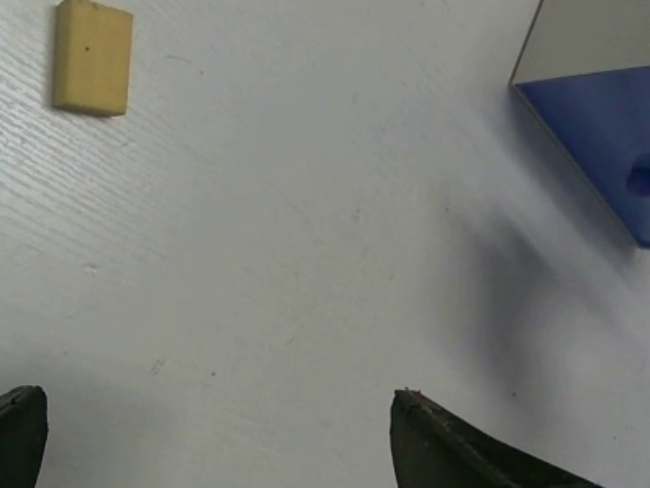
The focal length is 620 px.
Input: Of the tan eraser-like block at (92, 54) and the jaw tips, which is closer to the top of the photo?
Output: The tan eraser-like block at (92, 54) is closer to the top edge than the jaw tips.
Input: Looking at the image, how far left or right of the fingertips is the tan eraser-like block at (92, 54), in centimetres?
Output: It's 4.2 centimetres left.
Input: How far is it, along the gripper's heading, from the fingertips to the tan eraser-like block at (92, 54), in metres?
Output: About 0.112 metres, forward only.
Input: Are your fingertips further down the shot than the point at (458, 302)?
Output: Yes.
